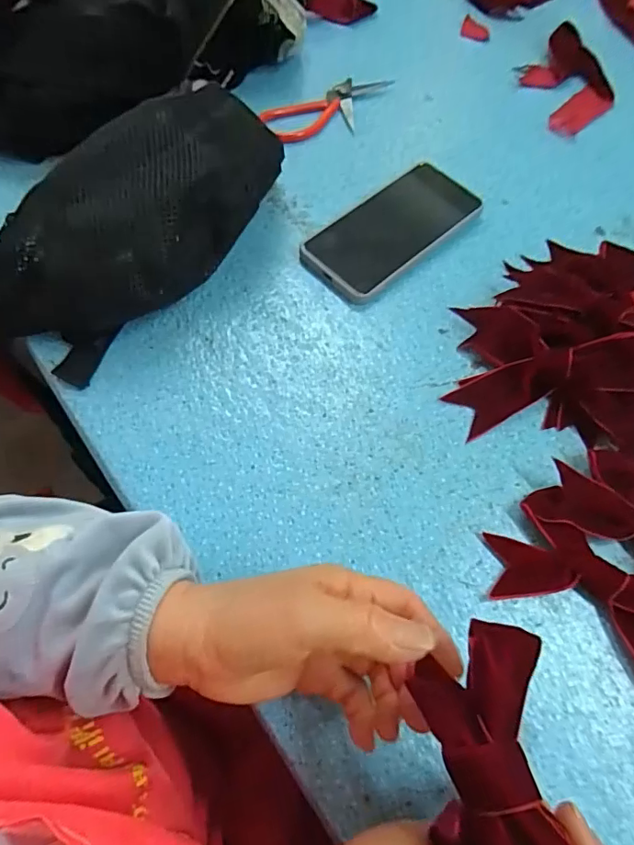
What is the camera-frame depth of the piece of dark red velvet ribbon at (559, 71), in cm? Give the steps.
Edges: (550, 35), (604, 115)
Real size parallel to the image plane ≈ 10.6 cm
Size in pixels = sqrt((604 - 550)^2 + (115 - 35)^2) = 97 px
Focal length ≈ 520 px
Distance from the camera = focal length * real size / size in pixels = 520 * 10.6 / 97 = 56.8 cm
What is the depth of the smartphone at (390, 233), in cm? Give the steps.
Edges: (323, 280), (459, 183)
Real size parallel to the image plane ≈ 14.5 cm
Size in pixels = sqrt((459 - 323)^2 + (280 - 183)^2) = 167 px
Distance from the camera = focal length * real size / size in pixels = 520 * 14.5 / 167 = 45.1 cm
